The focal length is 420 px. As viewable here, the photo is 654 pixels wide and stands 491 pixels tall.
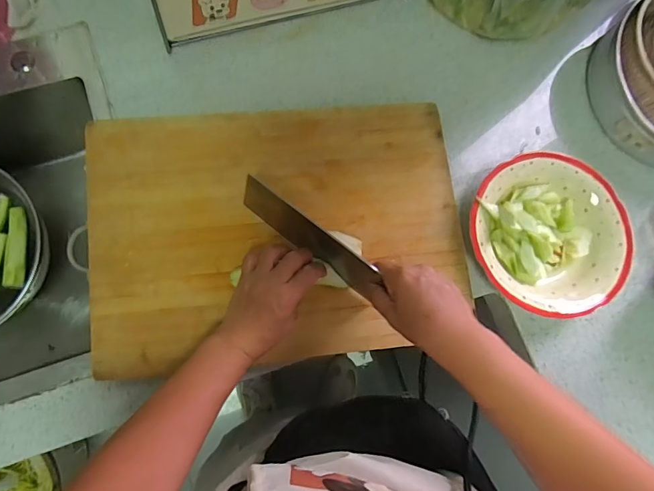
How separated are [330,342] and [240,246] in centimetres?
16.1

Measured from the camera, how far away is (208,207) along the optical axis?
504mm

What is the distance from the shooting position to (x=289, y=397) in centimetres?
124.5

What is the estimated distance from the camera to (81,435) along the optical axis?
1.491 feet

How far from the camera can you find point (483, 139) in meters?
0.61

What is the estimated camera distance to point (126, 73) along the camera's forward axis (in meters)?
0.54

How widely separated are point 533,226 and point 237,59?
0.45 m

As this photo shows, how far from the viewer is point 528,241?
0.55 m

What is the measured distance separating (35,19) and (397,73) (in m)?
0.49

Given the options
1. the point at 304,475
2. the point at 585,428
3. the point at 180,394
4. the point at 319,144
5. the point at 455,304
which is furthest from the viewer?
the point at 319,144

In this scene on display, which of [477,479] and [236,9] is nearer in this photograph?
[477,479]

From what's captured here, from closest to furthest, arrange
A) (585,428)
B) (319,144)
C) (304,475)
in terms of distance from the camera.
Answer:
(304,475), (585,428), (319,144)

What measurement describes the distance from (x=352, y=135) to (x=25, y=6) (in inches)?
18.11

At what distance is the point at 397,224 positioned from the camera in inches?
21.47

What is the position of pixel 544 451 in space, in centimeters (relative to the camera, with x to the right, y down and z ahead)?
(16.4, 15.7, 33.8)

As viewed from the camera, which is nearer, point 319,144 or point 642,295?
point 319,144

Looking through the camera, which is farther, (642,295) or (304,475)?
(642,295)

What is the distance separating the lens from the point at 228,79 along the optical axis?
0.57 metres

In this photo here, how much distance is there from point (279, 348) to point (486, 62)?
1.643 ft

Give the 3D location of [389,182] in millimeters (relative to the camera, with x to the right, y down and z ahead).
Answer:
(78, -81, 554)

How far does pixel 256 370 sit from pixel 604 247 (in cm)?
47.1

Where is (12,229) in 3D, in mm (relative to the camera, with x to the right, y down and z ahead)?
(-463, -23, 577)

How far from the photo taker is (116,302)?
1.532 feet
